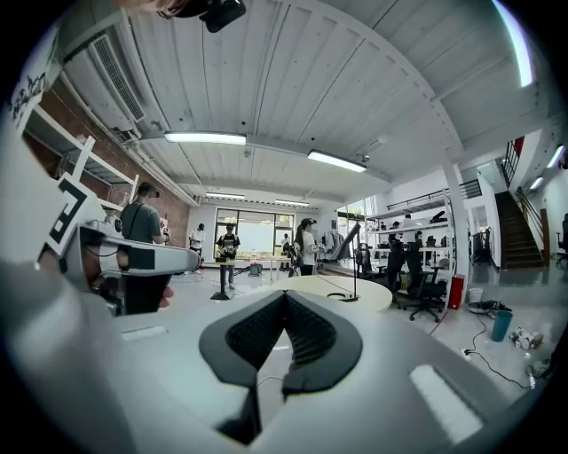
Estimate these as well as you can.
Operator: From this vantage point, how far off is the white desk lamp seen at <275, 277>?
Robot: I don't see any white desk lamp in this image.
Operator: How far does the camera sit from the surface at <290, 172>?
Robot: 2.76 metres
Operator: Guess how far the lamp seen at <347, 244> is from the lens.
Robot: 0.79 metres
